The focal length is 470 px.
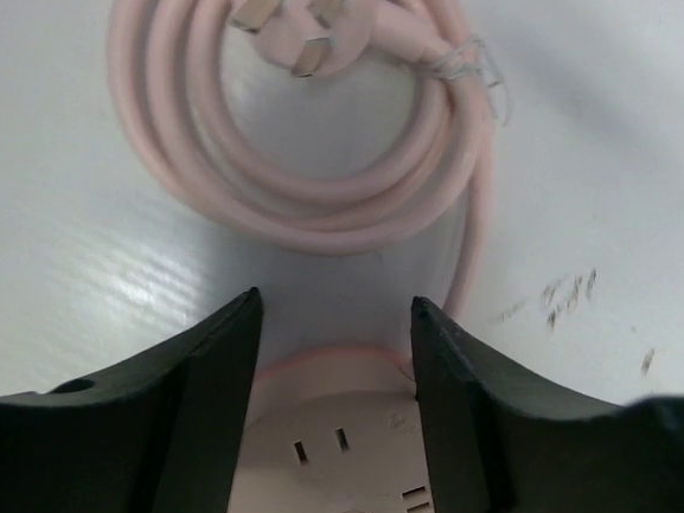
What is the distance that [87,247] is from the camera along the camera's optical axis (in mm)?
142

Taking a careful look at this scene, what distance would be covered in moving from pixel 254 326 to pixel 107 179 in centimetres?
6.1

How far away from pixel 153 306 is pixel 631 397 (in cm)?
18.1

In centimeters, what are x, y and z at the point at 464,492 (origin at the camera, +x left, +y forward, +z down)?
(-2.1, 7.9, 4.0)

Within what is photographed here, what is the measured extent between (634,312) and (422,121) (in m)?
0.110

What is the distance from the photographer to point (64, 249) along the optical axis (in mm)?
141

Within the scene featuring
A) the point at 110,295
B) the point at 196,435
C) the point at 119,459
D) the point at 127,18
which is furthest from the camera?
the point at 110,295

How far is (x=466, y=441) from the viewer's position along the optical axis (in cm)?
7.7

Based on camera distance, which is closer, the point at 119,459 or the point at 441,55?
the point at 119,459

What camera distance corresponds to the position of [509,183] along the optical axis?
15.2 centimetres

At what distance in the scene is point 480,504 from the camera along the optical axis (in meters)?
0.069

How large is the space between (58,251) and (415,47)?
12.2cm

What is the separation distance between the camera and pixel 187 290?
149 millimetres

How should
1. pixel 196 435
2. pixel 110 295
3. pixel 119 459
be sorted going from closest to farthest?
pixel 119 459, pixel 196 435, pixel 110 295

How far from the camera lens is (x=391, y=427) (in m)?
0.140

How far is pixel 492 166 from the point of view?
0.149 metres

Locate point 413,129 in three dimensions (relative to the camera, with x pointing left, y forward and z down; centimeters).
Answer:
(-2.2, 14.1, -3.9)

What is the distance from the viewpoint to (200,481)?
0.096 meters

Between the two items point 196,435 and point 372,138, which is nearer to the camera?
point 196,435

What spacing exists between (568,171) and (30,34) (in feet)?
0.545

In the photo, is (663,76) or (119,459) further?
(663,76)

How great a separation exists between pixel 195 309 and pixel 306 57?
84mm

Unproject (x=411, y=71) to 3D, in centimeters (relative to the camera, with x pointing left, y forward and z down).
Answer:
(-2.1, 13.9, -5.6)
